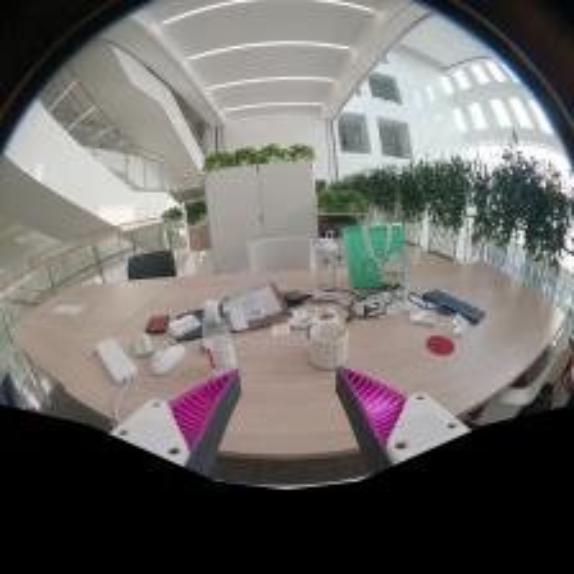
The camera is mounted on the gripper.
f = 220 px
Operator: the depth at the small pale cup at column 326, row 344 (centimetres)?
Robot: Roughly 43.5 centimetres from the viewpoint.
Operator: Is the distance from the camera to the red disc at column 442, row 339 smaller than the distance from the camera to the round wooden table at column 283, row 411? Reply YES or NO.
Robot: NO
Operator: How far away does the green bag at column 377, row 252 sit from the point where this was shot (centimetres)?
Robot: 80.9 centimetres or so.
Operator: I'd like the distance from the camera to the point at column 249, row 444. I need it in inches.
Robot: The point at column 249, row 444 sits about 11.2 inches away.
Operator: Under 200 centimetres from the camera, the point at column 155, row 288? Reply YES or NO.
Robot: YES
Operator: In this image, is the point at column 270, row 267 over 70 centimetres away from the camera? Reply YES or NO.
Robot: YES
